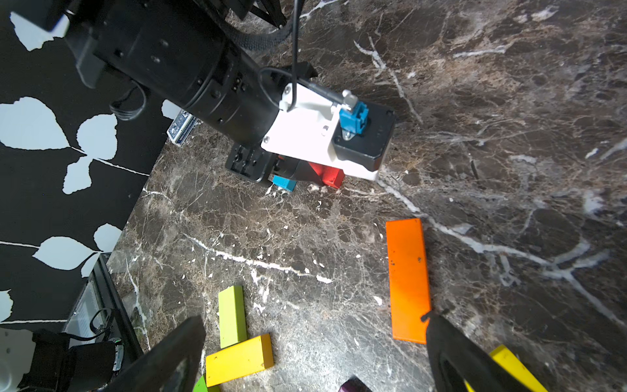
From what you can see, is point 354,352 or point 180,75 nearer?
point 180,75

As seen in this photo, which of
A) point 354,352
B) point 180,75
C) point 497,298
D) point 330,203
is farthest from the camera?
point 330,203

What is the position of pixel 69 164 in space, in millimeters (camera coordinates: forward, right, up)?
(492, -542, 77)

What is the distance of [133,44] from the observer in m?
0.116

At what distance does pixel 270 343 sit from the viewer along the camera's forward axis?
0.788ft

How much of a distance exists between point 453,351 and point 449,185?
0.156 metres

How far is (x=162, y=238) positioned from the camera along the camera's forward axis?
0.431 metres

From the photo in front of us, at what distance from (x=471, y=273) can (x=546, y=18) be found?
0.220 meters

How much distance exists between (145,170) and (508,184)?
0.739 meters

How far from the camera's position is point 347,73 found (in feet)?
0.984

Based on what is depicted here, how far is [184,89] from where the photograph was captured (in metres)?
0.138

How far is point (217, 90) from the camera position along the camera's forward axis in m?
0.144

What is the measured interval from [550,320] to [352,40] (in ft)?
1.135

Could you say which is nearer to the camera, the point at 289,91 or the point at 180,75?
the point at 180,75

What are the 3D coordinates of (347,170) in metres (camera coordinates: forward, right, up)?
(0.152, 0.026, 0.020)

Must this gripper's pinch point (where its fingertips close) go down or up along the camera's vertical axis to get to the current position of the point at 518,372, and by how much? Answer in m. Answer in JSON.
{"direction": "down", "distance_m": 0.046}

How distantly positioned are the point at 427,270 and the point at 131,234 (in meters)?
0.615

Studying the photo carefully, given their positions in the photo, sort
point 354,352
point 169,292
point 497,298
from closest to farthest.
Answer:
point 497,298 < point 354,352 < point 169,292

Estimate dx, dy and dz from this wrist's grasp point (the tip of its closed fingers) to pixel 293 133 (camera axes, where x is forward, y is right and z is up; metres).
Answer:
(0.068, -0.013, 0.098)

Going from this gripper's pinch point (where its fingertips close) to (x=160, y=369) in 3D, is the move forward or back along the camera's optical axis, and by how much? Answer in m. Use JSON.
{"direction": "back", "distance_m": 0.026}

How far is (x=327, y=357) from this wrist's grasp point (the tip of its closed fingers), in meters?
0.142

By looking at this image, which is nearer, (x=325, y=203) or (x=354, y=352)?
(x=354, y=352)

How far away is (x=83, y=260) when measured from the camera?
555mm

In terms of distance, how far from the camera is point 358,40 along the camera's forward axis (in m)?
0.308

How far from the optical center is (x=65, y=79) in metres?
0.454

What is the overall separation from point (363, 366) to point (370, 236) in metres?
0.105

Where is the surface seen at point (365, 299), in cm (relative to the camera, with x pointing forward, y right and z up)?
(20.4, 5.1, -8.5)
